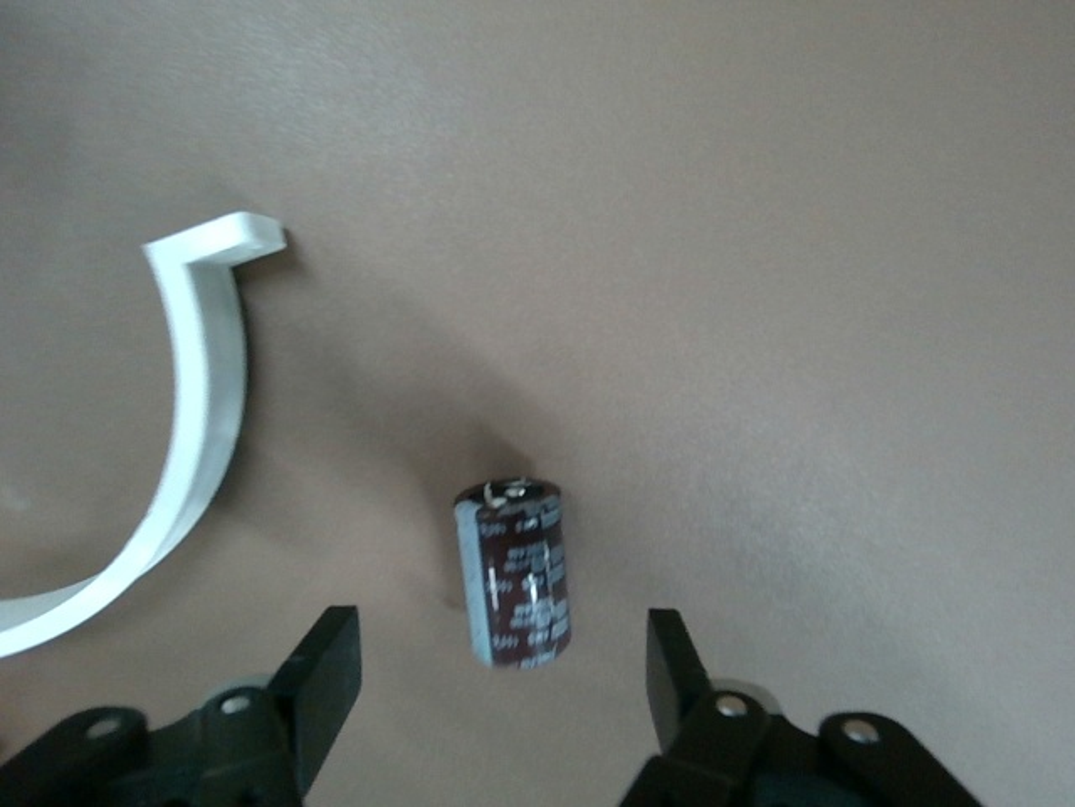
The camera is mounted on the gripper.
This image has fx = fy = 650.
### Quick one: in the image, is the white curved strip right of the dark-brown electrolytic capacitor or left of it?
Left.

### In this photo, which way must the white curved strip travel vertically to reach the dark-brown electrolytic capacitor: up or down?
Down.

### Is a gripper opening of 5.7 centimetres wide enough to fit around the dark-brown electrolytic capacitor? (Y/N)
Y.

